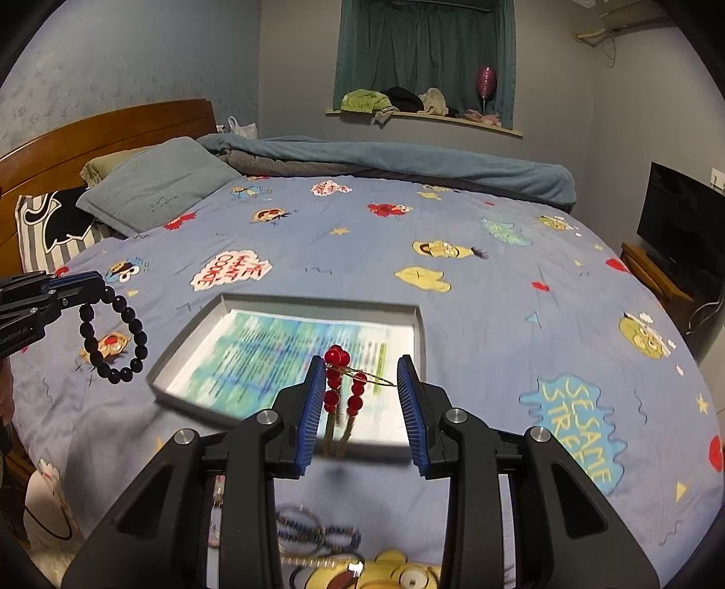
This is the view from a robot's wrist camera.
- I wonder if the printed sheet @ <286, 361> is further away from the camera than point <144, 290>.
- Nope.
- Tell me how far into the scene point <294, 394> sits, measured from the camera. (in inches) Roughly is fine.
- 3 in.
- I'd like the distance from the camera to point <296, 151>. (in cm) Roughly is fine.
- 114 cm.
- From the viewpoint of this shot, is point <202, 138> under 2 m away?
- Yep.
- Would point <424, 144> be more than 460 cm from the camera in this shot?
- Nope.
